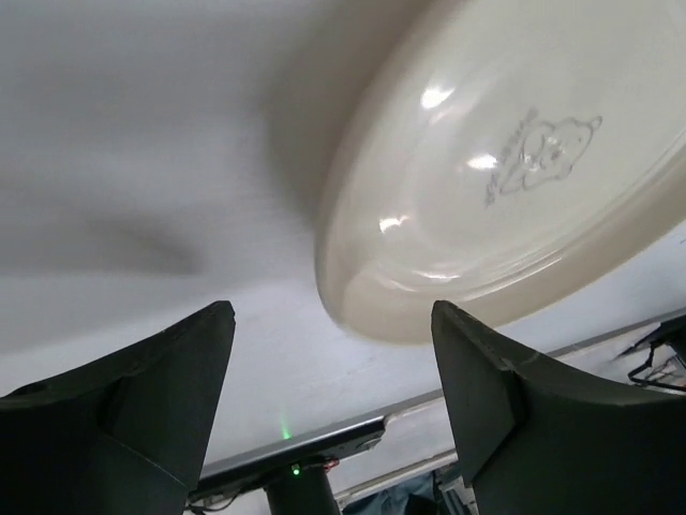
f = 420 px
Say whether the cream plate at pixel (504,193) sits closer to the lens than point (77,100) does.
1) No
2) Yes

1

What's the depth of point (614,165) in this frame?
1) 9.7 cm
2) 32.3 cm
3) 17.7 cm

3

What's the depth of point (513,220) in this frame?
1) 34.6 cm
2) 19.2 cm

2

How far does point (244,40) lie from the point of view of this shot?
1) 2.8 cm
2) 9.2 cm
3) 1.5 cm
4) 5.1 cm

2

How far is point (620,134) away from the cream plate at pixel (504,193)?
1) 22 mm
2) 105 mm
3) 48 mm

3

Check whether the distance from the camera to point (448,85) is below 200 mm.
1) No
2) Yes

2

